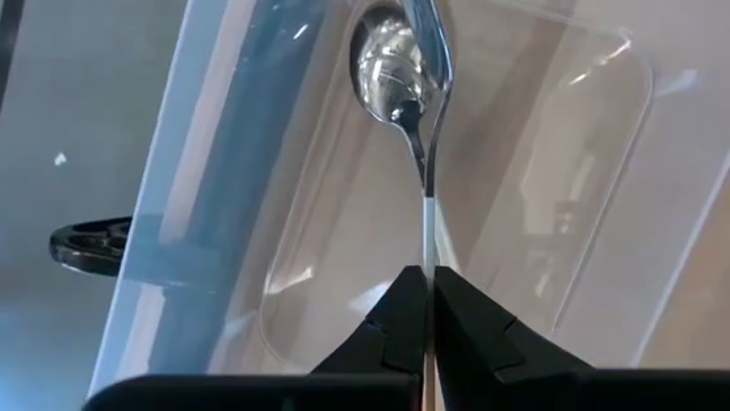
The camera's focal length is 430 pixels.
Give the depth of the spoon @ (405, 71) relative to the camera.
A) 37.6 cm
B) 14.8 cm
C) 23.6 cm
B) 14.8 cm
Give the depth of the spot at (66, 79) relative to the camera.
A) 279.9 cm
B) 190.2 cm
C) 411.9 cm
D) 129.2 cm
D) 129.2 cm
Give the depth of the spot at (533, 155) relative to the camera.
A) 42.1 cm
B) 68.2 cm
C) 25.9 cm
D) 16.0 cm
D) 16.0 cm
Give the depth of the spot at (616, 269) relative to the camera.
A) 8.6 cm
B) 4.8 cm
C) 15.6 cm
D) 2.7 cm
C) 15.6 cm
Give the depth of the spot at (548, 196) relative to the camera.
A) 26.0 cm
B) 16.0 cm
B) 16.0 cm
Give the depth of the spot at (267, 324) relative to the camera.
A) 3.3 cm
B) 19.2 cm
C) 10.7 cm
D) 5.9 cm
B) 19.2 cm
